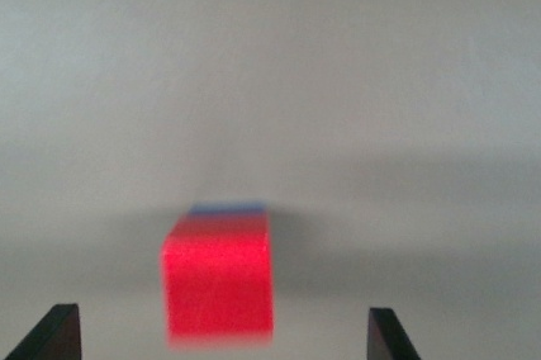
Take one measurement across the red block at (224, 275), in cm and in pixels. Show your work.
Actual size ≈ 5.2 cm
Endpoints: (162, 278), (273, 273)
Size in pixels = √((273 - 162)² + (278 - 273)²) = 111 px
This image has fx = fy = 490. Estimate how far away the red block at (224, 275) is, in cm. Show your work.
Distance = focal length · actual size / size in pixels = 490 · 5.2 / 111 = 23.0 cm
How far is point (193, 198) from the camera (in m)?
0.319
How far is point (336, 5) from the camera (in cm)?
31.1
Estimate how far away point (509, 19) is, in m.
0.311
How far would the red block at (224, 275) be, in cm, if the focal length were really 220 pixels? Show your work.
Distance = focal length · actual size / size in pixels = 220 · 5.2 / 111 = 10.3 cm
